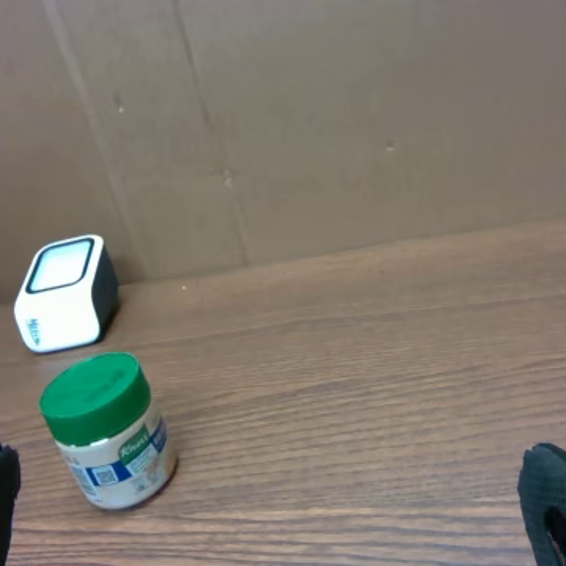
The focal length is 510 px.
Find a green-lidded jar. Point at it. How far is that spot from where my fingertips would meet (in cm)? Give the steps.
Where the fingertips would meet: pixel (277, 468), depth ≈ 9.5 cm
Green-lidded jar: pixel (96, 403), depth ≈ 30.6 cm
Ahead = object depth − fingertip depth = 30.6 − 9.5 = 21.1 cm
Right of the fingertips ≈ -10.9 cm
Down from the fingertips ≈ 3.9 cm
Distance = √(ahead² + right² + down²) = √(21.1² + (-10.9)² + 3.9²) = 24.1 cm
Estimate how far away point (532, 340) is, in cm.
39.4
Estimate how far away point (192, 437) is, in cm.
38.4
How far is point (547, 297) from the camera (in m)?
0.44
